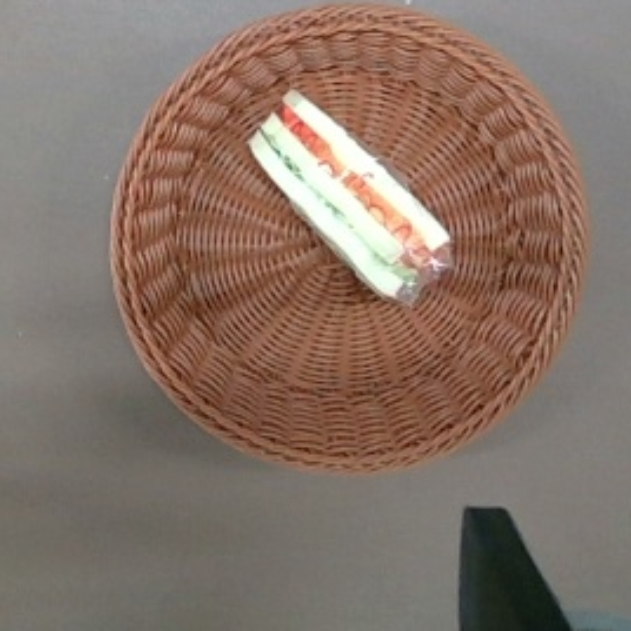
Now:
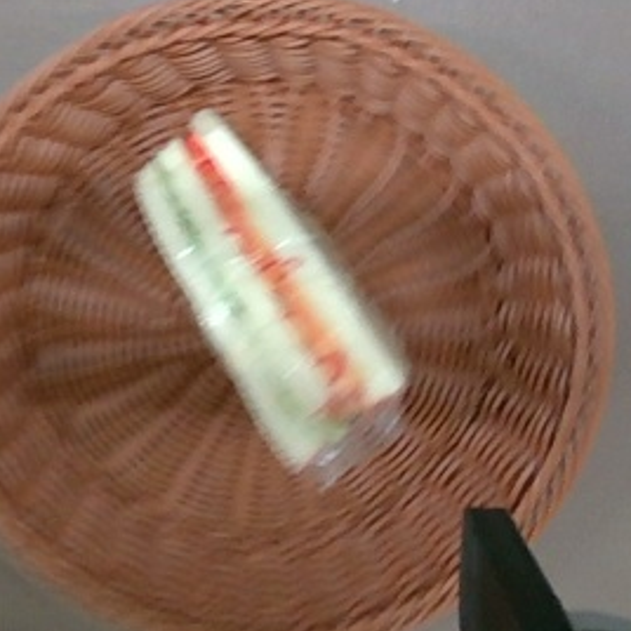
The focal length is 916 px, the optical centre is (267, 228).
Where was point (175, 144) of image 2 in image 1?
[272, 117]
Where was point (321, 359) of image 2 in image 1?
[395, 229]
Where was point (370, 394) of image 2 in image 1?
[430, 246]
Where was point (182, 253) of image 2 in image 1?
[291, 184]
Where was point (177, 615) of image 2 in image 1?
[311, 449]
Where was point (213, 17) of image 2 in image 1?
[292, 27]
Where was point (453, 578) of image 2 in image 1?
[501, 393]
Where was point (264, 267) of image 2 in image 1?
[349, 181]
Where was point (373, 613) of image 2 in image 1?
[448, 429]
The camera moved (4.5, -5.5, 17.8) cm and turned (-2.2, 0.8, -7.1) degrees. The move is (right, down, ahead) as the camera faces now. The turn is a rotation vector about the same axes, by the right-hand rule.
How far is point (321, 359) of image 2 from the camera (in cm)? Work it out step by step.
In image 1: (395, 229)
Lens distortion: small
Without the rotation = (395, 229) rotated by (2.2, -0.8, 7.1) degrees = (383, 209)
Parallax in y = 209 - 359 = -150 px
Pixels from centre = 209 - 228 = -19 px
Depth = (focal length * move down - pixels from centre * move ahead) / parallax = (916 * (-5.5) - (-19) * 17.8) / (-150) = (-5038 - (-338.2)) / (-150) = -4699.8 / (-150) = 31.3 cm
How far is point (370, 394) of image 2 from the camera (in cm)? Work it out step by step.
In image 1: (430, 246)
Lens distortion: small
Without the rotation = (430, 246) rotated by (2.2, -0.8, 7.1) degrees = (416, 230)
Parallax in y = 230 - 394 = -164 px
Pixels from centre = 230 - 228 = 2 px
Depth = (focal length * move down - pixels from centre * move ahead) / parallax = (916 * (-5.5) - 2 * 17.8) / (-164) = (-5038 - 35.6) / (-164) = -5073.6 / (-164) = 30.9 cm
